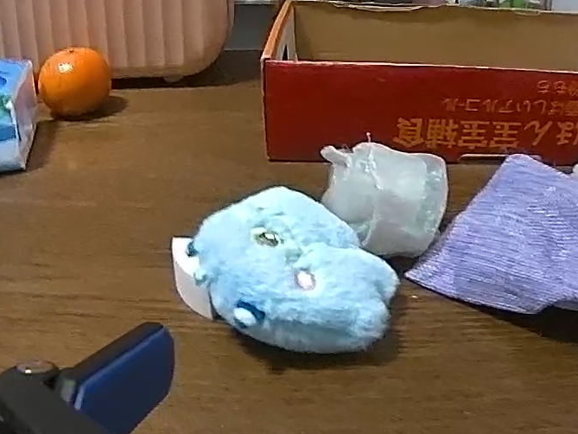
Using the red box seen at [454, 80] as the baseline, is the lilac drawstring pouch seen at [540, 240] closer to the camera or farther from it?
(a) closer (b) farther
a
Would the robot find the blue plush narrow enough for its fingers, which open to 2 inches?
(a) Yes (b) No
b
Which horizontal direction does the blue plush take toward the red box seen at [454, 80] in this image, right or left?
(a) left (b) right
b
